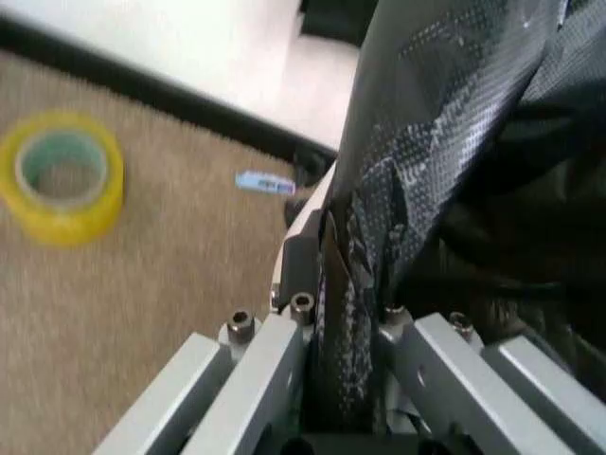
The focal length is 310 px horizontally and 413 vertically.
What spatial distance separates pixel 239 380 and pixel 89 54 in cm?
50.1

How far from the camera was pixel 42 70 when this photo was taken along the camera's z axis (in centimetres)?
43.0

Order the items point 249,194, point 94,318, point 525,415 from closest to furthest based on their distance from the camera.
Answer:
1. point 525,415
2. point 94,318
3. point 249,194

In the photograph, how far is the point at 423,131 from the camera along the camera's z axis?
0.264ft

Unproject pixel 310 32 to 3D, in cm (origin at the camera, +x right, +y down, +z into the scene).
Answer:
(1.0, -18.1, 37.5)

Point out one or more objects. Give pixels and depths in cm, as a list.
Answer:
- carpet [142, 284]: 38.9 cm

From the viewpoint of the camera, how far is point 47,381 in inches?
12.33

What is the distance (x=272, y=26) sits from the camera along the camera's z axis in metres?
0.409

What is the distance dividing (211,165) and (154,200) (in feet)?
0.329

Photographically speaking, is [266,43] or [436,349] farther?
[266,43]

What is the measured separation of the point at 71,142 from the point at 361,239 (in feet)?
1.437

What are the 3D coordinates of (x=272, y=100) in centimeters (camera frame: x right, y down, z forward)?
(-4.7, -15.6, 49.2)

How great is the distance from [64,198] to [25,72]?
16.2 cm

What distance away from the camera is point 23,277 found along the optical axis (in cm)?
33.8

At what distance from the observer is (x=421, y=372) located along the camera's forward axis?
0.266ft

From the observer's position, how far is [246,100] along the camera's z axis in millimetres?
491

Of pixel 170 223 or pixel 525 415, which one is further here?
pixel 170 223

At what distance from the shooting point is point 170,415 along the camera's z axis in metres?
0.065
